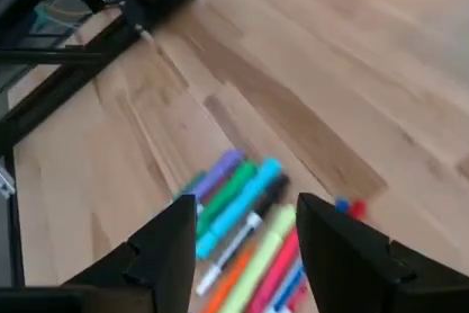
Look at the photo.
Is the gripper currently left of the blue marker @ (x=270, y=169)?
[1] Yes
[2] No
[1] Yes
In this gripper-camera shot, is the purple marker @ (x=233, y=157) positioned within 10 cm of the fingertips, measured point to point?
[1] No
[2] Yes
[1] No
